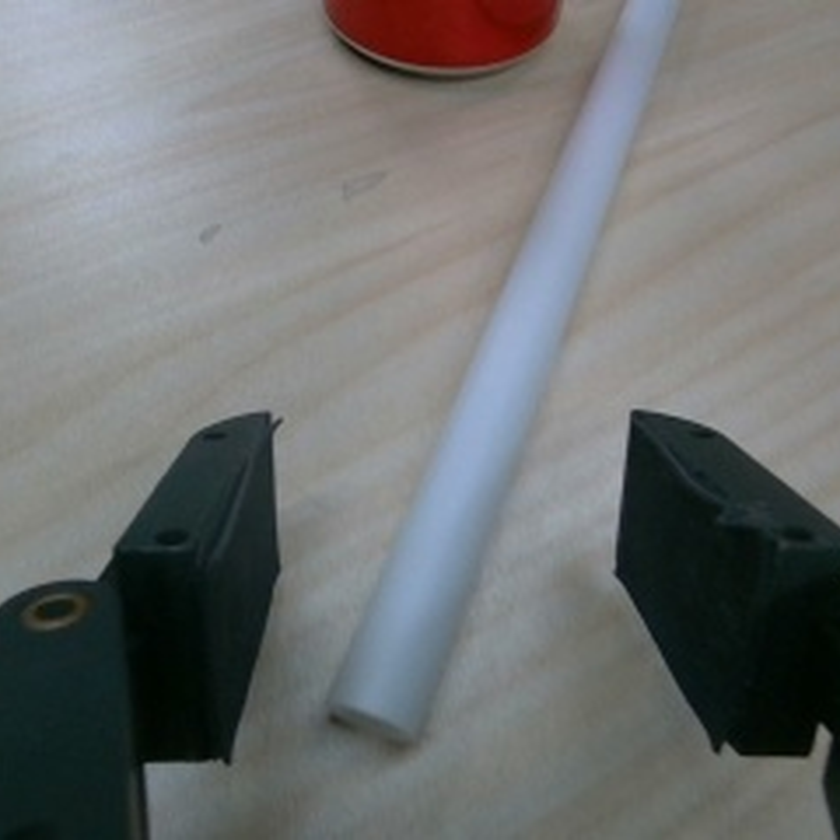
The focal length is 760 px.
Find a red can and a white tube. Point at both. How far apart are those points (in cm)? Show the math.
Red can: pixel (428, 36), depth ≈ 16.2 cm
White tube: pixel (397, 656), depth ≈ 9.8 cm
Difference in the image plane ≈ 11.2 cm
Depth difference = 16.2 - 9.8 = 6.4 cm
Total distance = sqrt(difference in the image plane^2 + depth difference^2) = sqrt(11.2^2 + 6.4^2) = 12.9 cm
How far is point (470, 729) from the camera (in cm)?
10.3
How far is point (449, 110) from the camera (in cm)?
16.6
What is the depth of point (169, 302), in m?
0.136
